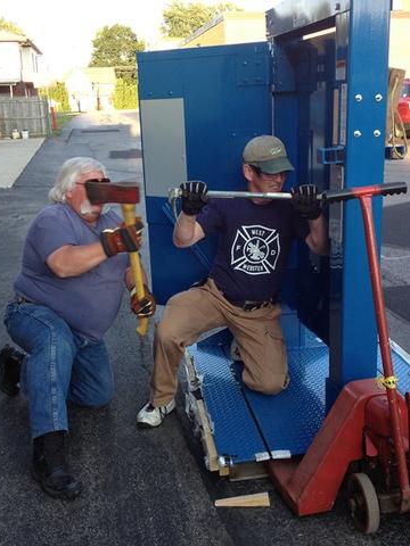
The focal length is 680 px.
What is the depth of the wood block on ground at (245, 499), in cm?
306.1
